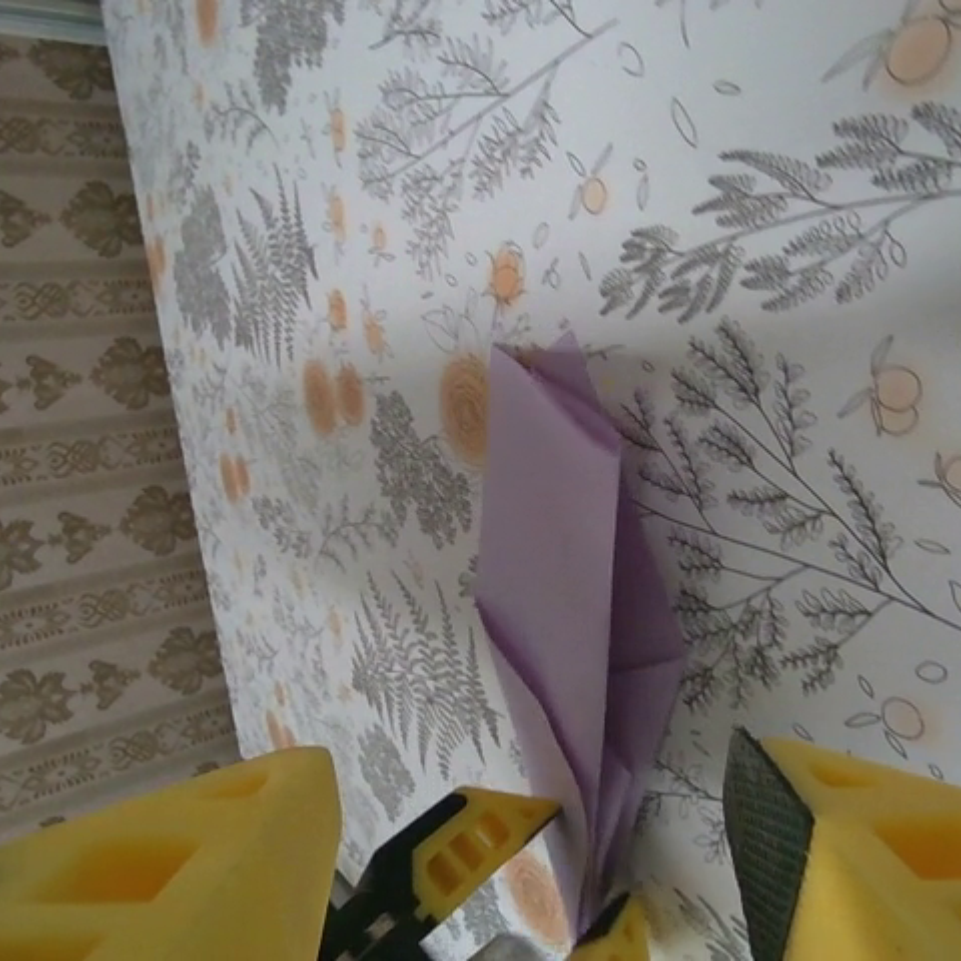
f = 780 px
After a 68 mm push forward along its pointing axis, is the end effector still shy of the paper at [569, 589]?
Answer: yes
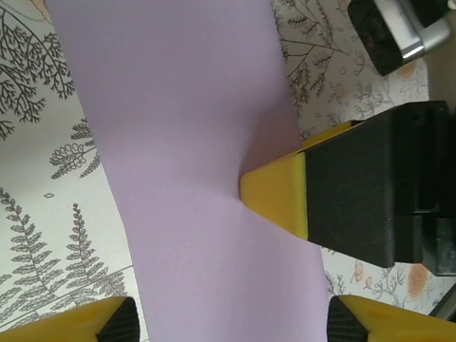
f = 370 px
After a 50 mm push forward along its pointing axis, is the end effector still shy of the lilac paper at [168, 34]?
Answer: yes
